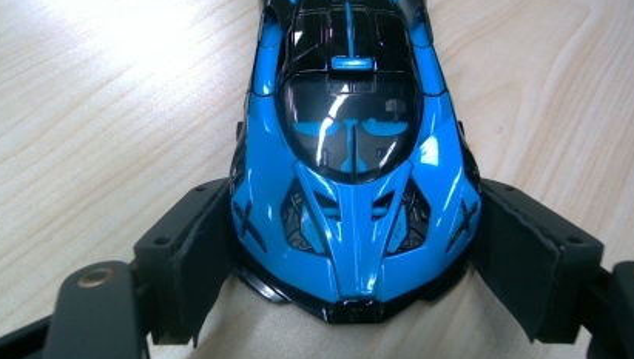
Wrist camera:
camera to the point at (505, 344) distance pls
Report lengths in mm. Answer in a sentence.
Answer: Its depth is about 92 mm.
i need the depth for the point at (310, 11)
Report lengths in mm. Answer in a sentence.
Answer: That's 96 mm.
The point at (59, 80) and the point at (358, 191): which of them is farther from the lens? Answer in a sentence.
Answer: The point at (59, 80) is the farther one.
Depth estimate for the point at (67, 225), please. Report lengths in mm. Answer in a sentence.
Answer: I'd say 109 mm.
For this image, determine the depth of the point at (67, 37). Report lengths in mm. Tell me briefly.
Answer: About 154 mm from the camera.
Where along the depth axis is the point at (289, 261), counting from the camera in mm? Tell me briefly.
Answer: Looks like 78 mm.
